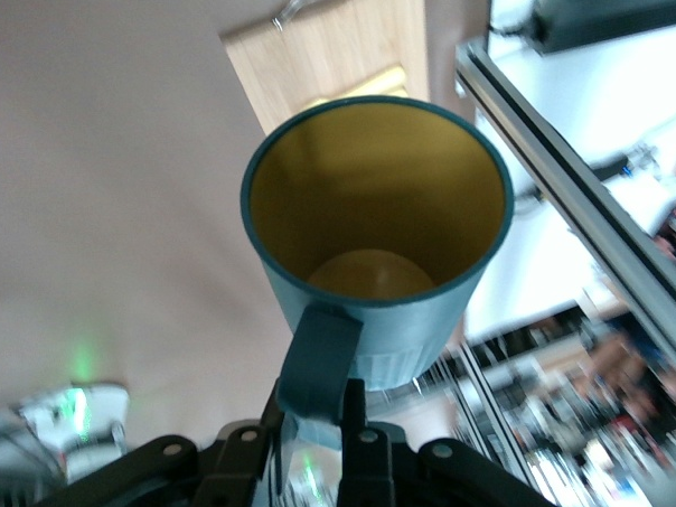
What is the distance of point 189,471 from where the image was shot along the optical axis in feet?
0.357

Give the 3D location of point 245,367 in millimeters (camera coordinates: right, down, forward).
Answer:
(-258, 320, 1219)

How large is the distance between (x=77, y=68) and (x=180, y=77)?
0.348 feet

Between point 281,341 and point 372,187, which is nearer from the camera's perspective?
point 372,187

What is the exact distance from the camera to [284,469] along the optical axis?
0.438 ft

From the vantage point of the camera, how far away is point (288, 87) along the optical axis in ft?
1.810

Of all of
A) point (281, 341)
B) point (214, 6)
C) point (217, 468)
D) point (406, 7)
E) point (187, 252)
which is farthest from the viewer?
point (281, 341)

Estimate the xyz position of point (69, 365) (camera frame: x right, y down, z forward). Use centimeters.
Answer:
(-58.2, 24.3, 94.4)

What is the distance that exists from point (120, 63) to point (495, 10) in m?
0.474

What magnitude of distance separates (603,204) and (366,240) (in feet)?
1.120

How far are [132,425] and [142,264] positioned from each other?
79.1 cm

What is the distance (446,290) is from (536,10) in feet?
2.023

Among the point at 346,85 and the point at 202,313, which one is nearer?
the point at 346,85

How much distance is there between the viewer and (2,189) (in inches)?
22.23

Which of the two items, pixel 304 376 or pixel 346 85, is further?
pixel 346 85

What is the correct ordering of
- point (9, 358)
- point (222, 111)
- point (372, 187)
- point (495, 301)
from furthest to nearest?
1. point (495, 301)
2. point (9, 358)
3. point (222, 111)
4. point (372, 187)

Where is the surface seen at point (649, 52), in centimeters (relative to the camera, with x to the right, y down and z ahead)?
(52.2, -33.8, 71.3)

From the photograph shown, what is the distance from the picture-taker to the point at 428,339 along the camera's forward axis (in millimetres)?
146

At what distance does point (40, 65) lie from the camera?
464 millimetres

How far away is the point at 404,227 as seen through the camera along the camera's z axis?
203 mm

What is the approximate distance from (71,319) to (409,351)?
2.809 feet

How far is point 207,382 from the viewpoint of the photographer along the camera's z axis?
1.220 meters

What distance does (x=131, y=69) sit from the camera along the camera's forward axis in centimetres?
49.4
